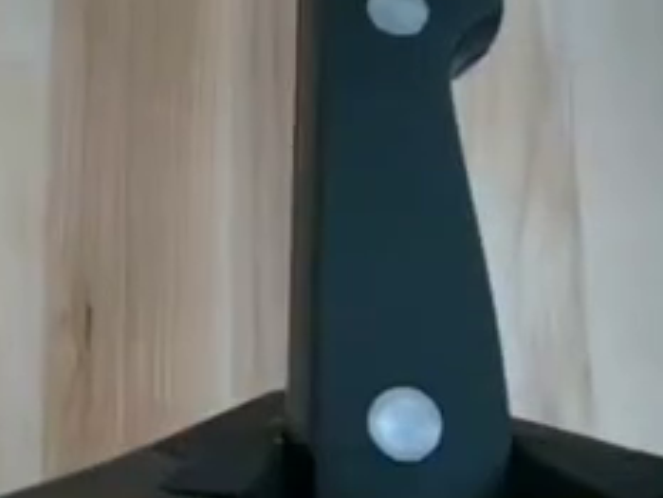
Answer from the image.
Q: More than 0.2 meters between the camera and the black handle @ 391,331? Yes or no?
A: no
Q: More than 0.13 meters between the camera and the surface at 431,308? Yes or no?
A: no
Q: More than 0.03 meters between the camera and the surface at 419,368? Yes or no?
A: yes
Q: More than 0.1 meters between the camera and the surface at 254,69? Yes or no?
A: yes
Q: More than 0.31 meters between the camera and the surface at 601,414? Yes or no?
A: no
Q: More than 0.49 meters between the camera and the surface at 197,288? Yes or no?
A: no
